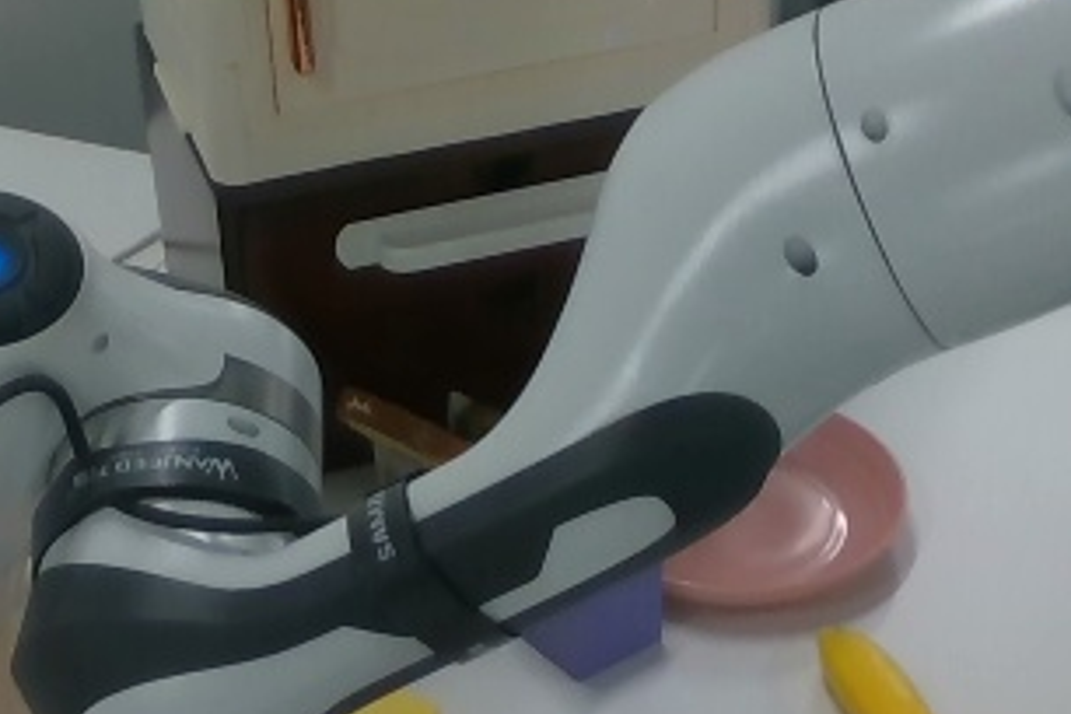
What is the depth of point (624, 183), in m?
0.636
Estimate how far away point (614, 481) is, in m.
0.613
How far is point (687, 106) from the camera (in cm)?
63.3
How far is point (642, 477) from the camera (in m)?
0.612
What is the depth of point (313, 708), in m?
0.668
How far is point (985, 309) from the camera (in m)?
0.608
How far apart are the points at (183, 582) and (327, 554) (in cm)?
4.9
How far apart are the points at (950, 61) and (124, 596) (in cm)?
29.0
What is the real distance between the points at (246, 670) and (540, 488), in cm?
11.0
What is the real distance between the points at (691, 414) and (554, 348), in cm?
4.8
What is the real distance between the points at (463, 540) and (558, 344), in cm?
6.4
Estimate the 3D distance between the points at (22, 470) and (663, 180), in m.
0.237
